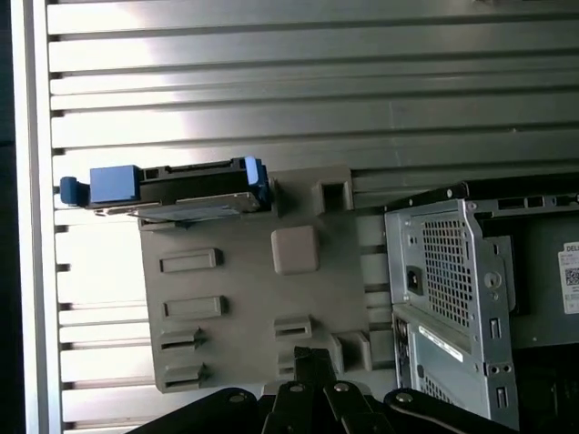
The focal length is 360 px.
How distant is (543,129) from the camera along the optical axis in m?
0.377

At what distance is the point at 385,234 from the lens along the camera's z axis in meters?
0.367

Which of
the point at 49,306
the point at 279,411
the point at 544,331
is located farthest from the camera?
the point at 49,306

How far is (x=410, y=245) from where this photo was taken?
1.107 feet

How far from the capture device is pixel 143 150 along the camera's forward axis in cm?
36.9

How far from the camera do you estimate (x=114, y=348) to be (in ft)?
1.180

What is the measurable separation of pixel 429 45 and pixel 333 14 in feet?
0.349

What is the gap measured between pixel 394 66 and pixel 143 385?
1.369 feet

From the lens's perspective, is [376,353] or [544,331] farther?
[376,353]

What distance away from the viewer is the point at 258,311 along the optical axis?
35.7 centimetres

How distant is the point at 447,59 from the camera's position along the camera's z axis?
0.379 meters

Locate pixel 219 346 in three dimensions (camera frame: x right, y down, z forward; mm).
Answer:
(-69, 128, 355)

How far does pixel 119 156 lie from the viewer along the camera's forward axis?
0.369m

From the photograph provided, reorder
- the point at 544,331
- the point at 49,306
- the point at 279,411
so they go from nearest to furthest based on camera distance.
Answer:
the point at 279,411
the point at 544,331
the point at 49,306

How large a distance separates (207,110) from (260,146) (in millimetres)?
67

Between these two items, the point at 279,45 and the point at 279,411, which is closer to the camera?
the point at 279,411

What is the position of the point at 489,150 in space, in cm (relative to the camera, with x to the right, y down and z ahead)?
(21.0, -7.0, 37.5)

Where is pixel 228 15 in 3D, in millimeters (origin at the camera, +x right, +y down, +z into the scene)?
(-64, -211, 376)

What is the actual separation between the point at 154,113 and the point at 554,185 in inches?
13.68

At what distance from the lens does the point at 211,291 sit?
14.02 inches

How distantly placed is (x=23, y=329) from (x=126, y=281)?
0.376ft

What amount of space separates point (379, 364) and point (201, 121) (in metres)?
0.308
